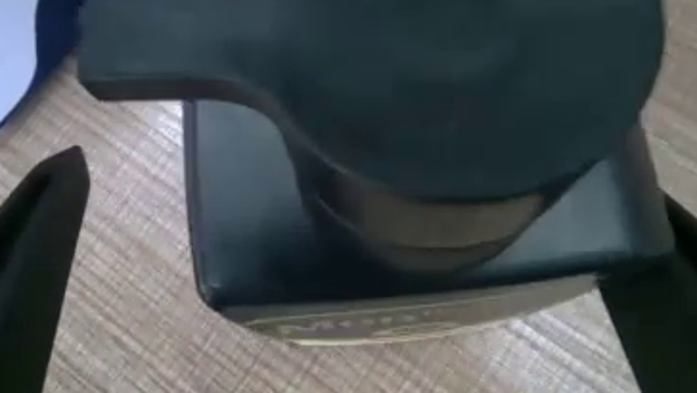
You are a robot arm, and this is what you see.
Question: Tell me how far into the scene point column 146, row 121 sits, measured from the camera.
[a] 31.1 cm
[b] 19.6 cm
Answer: b

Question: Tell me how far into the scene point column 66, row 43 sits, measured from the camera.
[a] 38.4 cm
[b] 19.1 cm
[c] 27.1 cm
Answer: b

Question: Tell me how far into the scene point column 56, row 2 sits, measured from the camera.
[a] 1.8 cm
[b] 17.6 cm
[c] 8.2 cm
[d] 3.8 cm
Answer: b

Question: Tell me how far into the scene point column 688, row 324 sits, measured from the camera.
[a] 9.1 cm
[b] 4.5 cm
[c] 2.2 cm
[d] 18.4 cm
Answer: a

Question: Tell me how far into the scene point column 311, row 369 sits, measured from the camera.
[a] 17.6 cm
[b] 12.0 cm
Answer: a

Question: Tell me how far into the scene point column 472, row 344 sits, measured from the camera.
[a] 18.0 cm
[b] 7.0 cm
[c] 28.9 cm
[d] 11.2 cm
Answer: a

